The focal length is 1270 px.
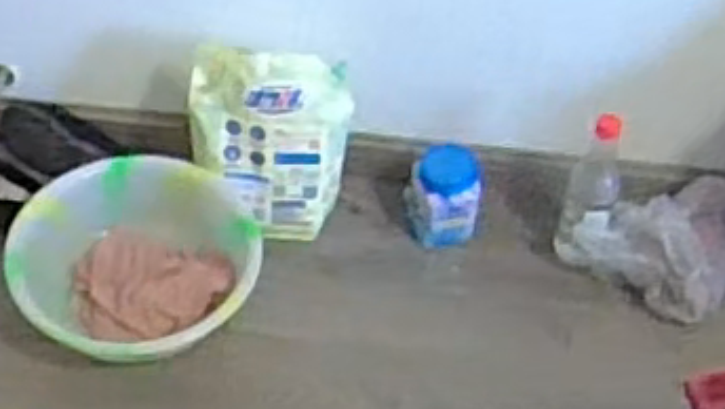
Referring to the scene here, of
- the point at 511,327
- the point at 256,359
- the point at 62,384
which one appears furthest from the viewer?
the point at 511,327

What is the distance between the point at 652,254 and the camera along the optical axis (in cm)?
176.4

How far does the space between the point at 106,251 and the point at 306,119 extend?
33.2 cm

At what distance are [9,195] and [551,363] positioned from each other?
32.15 inches

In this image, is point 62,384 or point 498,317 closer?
point 62,384

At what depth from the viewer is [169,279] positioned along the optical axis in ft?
5.565

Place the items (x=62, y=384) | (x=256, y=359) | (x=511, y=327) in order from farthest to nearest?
(x=511, y=327), (x=256, y=359), (x=62, y=384)

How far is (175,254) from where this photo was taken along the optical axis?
5.618ft

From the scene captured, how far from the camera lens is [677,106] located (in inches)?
70.60

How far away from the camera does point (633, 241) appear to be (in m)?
1.772

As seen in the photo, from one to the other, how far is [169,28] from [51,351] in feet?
1.778

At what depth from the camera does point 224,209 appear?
179.1 centimetres

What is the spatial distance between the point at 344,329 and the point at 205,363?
0.307m

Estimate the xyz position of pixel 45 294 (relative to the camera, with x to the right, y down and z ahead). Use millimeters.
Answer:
(-422, 119, 1667)

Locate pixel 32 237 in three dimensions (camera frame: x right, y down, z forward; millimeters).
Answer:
(-439, 43, 1667)

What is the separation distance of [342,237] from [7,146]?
520 mm

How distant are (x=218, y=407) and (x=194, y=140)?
392mm

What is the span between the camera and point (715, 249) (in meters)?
1.856

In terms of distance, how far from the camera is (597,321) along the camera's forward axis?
5.927 feet

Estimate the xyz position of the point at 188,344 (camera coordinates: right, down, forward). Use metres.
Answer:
(-0.223, 0.180, 1.614)

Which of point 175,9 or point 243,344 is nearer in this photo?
point 243,344

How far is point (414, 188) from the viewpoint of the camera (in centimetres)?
184.1
